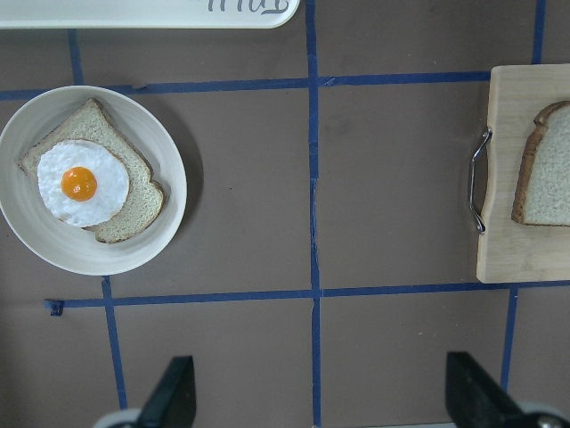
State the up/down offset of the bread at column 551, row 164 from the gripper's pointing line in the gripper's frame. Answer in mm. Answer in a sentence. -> From the hand camera's perspective, the bread at column 551, row 164 is offset from the gripper centerline by 79 millimetres up.
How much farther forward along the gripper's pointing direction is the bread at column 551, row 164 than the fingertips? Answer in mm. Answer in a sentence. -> To be level with the bread at column 551, row 164, the gripper must still advance 285 millimetres.
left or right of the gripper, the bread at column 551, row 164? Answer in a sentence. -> In the photo, the bread at column 551, row 164 is found to the right of the gripper.
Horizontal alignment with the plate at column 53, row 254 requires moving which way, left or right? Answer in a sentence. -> With the gripper as reference, the plate at column 53, row 254 sits to the left.
